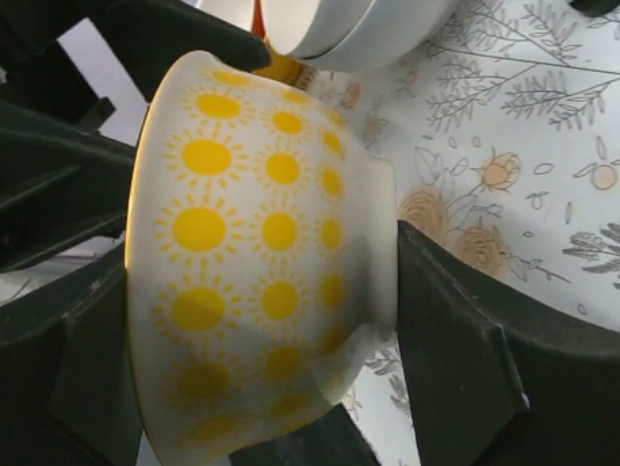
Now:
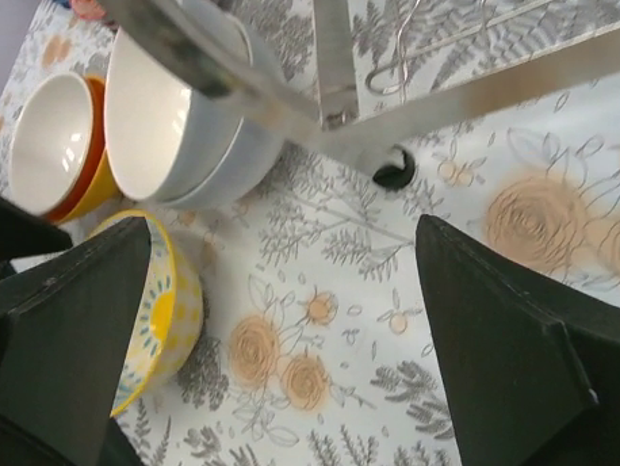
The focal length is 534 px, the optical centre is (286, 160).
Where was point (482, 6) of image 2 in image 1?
out of view
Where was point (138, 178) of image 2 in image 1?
[292, 38]
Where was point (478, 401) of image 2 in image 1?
on the gripper
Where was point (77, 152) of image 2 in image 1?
hidden
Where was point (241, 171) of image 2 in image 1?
[402, 11]
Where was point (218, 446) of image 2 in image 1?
hidden
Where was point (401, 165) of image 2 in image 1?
out of view
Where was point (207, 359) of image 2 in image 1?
hidden
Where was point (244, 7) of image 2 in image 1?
out of view
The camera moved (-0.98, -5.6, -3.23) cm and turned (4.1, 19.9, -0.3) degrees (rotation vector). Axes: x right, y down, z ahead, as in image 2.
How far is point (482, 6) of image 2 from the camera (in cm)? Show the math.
Match in image 1: out of view, so can't triangulate
Estimated depth ≈ 26.5 cm
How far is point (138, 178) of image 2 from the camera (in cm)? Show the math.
Match in image 1: (292, 38)
Lens distortion: small
Corrected for the turn = (292, 38) rotated by (-4.1, -19.9, 0.3) degrees = (101, 72)
Parallax in y = 72 - 178 = -106 px
Pixels from centre = 72 - 160 = -88 px
Depth = (focal length * move down - pixels from centre * move ahead) / parallax = (534 * (-5.6) - (-88) * (-3.23)) / (-106) = (-2990.4 - 284.24) / (-106) = -3274.64 / (-106) = 30.9 cm
